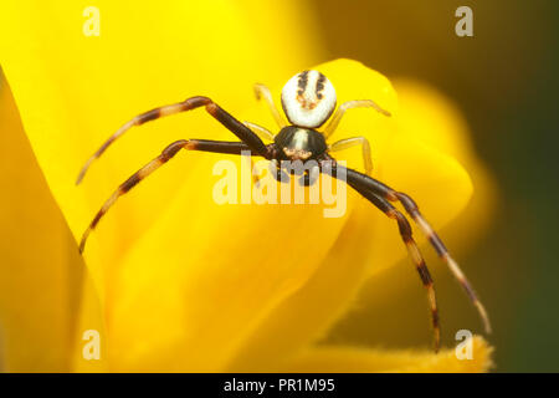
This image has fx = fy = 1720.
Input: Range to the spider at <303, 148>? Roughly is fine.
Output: Roughly 6 cm.
